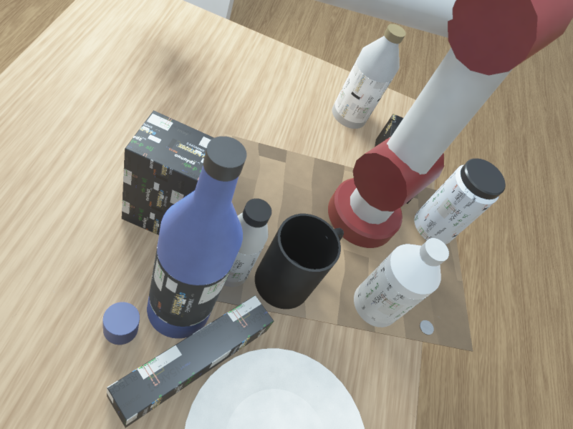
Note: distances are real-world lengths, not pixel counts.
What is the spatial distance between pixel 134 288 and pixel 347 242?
0.311m

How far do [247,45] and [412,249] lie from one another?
538 mm

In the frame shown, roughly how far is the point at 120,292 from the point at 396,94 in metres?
0.656

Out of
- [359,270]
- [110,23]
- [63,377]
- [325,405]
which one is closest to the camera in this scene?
[63,377]

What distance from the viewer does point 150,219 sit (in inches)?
24.47

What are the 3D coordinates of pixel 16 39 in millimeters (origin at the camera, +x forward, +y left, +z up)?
(1746, 964, 626)

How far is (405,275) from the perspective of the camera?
576 millimetres

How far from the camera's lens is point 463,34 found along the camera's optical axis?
470 millimetres

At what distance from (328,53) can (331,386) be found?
1.917 m

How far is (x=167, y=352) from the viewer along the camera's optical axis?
20.81 inches

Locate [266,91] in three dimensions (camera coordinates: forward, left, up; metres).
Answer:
(0.860, 0.036, 0.216)

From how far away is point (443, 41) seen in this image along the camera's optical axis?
261.7 cm

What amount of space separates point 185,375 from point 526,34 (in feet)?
1.538

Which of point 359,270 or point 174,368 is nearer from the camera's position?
point 174,368

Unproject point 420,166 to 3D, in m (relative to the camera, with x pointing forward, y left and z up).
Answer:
(0.611, -0.167, 0.060)

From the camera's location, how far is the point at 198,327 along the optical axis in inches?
22.34

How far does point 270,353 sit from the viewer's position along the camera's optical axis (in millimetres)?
587

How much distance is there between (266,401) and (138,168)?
0.304m

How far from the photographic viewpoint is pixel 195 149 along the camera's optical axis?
55.5cm

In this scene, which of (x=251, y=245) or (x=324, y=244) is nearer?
(x=251, y=245)

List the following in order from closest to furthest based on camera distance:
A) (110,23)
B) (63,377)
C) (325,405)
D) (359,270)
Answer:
(63,377) → (325,405) → (359,270) → (110,23)

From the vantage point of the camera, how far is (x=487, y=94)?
0.518m

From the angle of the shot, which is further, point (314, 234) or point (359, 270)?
point (359, 270)
